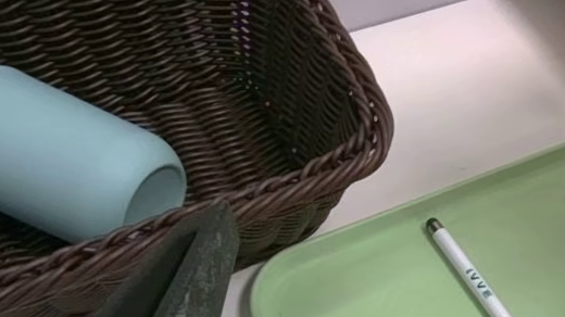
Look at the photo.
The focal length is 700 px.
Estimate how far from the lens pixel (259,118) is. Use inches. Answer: Approximately 18.1 inches.
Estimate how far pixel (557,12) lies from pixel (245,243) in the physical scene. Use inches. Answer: Approximately 12.7 inches.
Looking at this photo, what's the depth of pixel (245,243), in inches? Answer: Approximately 14.1 inches.
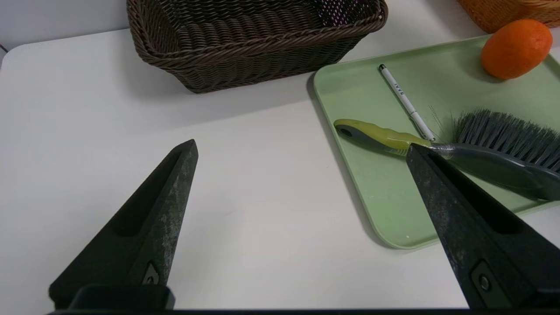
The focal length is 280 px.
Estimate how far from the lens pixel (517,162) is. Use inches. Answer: Approximately 12.2 inches.
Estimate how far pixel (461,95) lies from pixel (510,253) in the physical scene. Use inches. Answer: Approximately 16.3 inches.
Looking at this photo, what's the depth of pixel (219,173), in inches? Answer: Approximately 13.5 inches.
